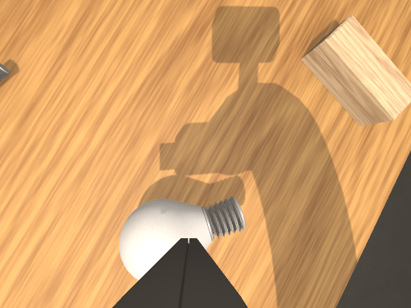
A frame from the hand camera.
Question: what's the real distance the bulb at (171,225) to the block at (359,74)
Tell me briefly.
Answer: Taking depth into account, the bulb at (171,225) and the block at (359,74) are 17.7 centimeters apart.

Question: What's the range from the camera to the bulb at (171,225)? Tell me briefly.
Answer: From the lens, the bulb at (171,225) is about 13.8 centimeters away.

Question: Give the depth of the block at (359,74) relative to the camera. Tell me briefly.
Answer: The depth of the block at (359,74) is 17.1 centimeters.

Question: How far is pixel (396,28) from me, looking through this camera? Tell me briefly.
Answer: Relative to the camera, pixel (396,28) sits at a depth of 21.7 centimeters.

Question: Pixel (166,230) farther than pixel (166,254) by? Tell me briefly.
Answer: In this image, pixel (166,230) is behind pixel (166,254) by roughly 3.7 centimeters.

